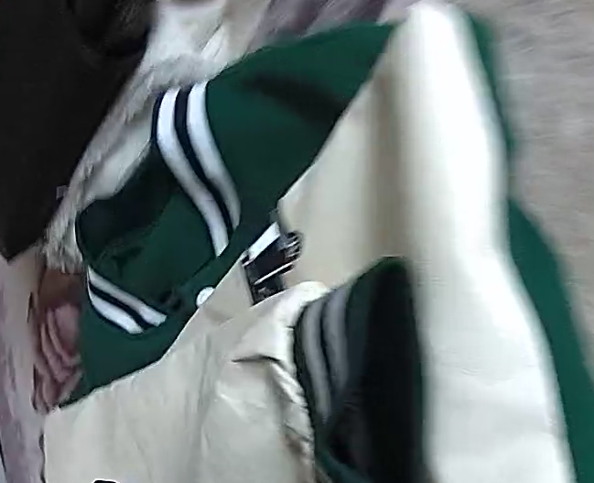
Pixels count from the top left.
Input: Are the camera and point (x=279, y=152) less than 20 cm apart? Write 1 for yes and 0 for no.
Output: 0
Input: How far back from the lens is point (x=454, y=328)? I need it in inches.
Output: About 7.1 in.
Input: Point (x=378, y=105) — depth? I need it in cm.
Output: About 23.8 cm.
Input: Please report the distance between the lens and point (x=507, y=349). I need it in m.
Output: About 0.175 m.
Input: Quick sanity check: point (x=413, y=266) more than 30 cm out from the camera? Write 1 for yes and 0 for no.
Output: 0
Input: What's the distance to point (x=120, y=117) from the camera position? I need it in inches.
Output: About 15.6 in.
